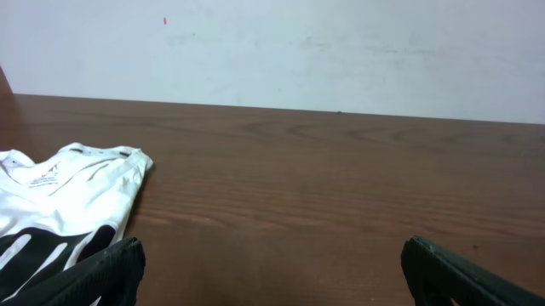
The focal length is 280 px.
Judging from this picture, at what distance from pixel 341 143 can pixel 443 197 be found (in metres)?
0.180

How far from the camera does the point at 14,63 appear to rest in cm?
56.4

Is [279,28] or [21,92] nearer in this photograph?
[279,28]

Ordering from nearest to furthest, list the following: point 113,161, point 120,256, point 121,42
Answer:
point 120,256, point 113,161, point 121,42

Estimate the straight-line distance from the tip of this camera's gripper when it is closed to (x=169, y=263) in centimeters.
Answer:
21.7

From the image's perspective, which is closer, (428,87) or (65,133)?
(65,133)

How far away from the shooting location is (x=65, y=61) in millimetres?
561

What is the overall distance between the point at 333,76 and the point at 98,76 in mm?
493

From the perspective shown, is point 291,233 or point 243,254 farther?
point 291,233

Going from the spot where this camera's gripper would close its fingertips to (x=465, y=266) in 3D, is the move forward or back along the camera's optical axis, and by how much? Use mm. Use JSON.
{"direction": "back", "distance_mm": 24}

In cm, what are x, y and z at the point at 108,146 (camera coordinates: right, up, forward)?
(-26.7, 1.2, 44.1)

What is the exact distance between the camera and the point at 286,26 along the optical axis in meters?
0.522

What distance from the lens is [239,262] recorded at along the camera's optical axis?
0.278m

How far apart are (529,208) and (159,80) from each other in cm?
66.6

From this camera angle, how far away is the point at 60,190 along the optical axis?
299 millimetres

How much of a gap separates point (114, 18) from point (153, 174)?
34.2cm

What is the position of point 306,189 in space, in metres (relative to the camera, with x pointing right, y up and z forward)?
(0.045, -0.049, 0.383)

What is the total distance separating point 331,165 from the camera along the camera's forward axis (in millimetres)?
436

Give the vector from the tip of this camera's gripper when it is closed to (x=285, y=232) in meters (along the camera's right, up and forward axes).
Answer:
(0.014, -0.056, 0.220)

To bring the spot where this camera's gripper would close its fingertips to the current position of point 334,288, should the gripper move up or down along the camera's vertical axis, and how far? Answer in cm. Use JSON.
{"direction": "down", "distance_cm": 9.4}

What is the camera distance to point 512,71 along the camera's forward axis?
0.564 m

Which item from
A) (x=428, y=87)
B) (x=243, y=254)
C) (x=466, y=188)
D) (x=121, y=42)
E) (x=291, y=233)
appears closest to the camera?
(x=243, y=254)

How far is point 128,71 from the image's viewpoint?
571 millimetres

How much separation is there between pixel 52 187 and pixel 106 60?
0.358 metres

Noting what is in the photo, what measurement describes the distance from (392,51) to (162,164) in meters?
0.475

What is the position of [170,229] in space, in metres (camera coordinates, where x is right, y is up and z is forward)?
(-0.116, -0.084, 0.308)

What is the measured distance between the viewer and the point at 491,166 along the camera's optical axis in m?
0.464
